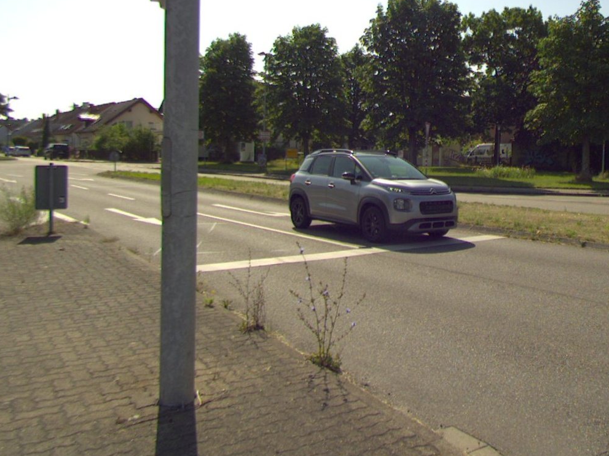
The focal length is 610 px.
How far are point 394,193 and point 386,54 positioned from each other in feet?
93.9

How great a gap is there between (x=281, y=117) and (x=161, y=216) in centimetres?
3144

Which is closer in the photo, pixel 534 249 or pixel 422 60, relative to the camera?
pixel 534 249

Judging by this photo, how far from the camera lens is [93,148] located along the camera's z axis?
75797 millimetres

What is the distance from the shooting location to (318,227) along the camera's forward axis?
13074mm

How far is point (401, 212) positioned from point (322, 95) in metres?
36.9

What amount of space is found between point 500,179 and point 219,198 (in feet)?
60.1

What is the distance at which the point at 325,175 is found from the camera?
12324mm

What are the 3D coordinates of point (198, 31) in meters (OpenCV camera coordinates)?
(-0.60, -1.08, 3.54)

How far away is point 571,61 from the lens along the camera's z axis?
3129cm

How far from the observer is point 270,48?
46.3m

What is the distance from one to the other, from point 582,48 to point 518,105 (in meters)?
21.2

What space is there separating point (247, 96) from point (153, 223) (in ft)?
133

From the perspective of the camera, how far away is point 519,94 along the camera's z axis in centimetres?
4978

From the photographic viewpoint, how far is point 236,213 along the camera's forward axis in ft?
53.1

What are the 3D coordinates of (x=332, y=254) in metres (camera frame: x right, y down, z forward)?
(0.45, 0.39, 9.55)

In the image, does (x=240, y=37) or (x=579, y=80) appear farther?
(x=240, y=37)

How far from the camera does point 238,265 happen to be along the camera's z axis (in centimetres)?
880

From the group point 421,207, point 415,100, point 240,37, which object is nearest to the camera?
point 421,207

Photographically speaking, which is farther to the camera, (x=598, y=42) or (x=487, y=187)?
(x=598, y=42)

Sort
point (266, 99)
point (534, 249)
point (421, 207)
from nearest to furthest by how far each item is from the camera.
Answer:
point (534, 249), point (421, 207), point (266, 99)

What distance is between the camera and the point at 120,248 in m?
9.73

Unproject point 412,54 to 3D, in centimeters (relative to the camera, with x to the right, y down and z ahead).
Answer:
(655, -1022, 3622)
